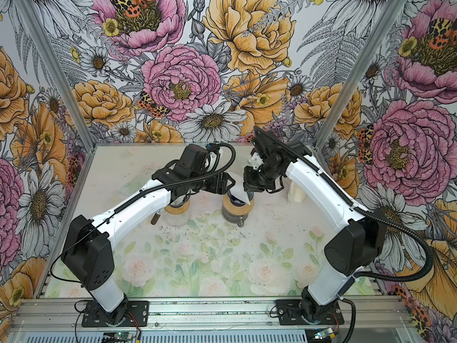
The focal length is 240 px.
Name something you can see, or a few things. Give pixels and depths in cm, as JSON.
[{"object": "smoked grey glass carafe", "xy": [232, 218], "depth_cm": 94.0}, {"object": "clear glass carafe brown handle", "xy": [175, 220], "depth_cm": 96.0}]
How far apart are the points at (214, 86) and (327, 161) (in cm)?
69.5
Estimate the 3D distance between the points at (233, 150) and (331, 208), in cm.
26.4
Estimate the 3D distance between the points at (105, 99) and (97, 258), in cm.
82.9
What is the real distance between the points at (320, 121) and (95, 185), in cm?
110.6
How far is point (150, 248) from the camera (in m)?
0.89
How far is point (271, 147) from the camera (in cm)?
65.4
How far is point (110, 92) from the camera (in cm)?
105.2
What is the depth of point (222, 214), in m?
0.97
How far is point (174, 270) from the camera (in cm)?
84.3
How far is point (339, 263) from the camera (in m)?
0.49
